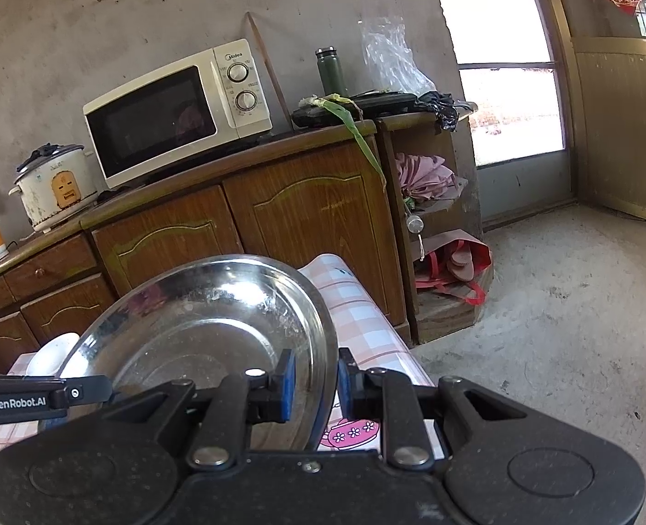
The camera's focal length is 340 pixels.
What's farther from the viewpoint: the spot at (557, 244) or the spot at (357, 182)?

the spot at (557, 244)

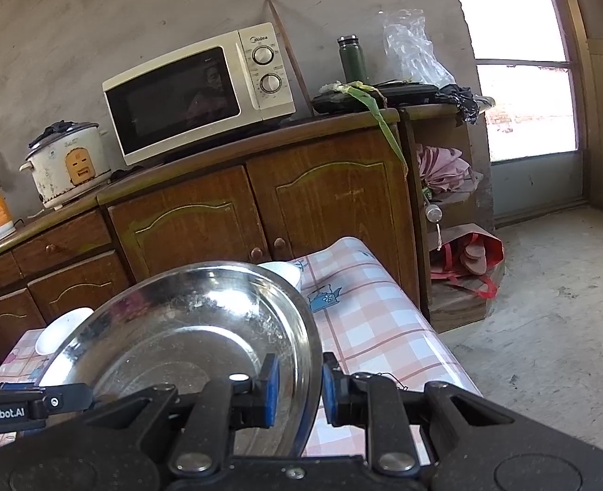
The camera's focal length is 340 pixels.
What's farther from the viewpoint: the spot at (108, 33) or the spot at (362, 312)?

the spot at (108, 33)

